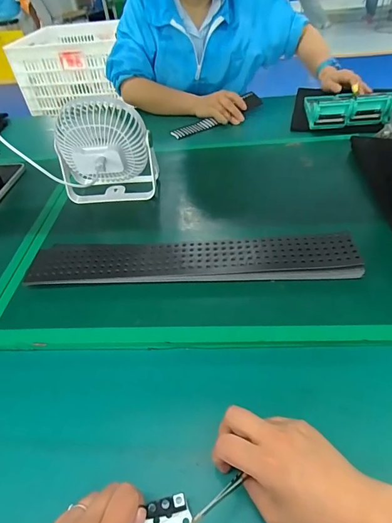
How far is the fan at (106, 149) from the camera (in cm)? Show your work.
Edge pixels: (104, 95), (104, 202)
Real size ~ 17.7 cm
Size in the image = 202 - 95 = 107 px
Focal length ~ 350 px
Depth = focal length * real size / size in the image = 350 * 17.7 / 107 = 57.9 cm
